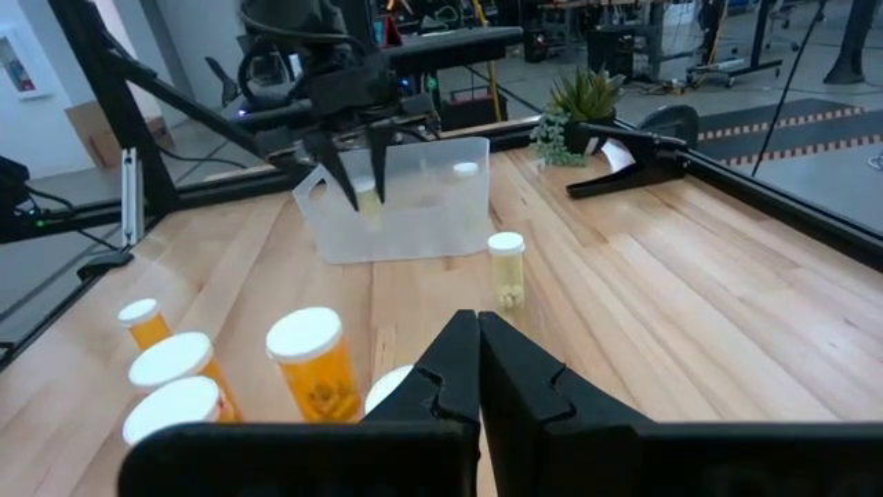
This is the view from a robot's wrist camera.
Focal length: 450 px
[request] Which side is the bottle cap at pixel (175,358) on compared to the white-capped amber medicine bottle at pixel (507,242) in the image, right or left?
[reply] Left.
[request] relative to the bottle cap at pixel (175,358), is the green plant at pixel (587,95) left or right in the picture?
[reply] Right.
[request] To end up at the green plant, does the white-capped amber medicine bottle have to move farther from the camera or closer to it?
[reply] Farther.
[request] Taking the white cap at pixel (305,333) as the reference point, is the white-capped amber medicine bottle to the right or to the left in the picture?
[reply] Right.
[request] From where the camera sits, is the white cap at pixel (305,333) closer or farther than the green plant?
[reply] Closer.
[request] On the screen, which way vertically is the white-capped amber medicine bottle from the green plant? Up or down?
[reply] Down.
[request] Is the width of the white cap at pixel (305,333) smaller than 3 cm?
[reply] Nope.
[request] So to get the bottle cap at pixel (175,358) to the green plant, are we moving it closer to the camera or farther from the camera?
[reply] Farther.
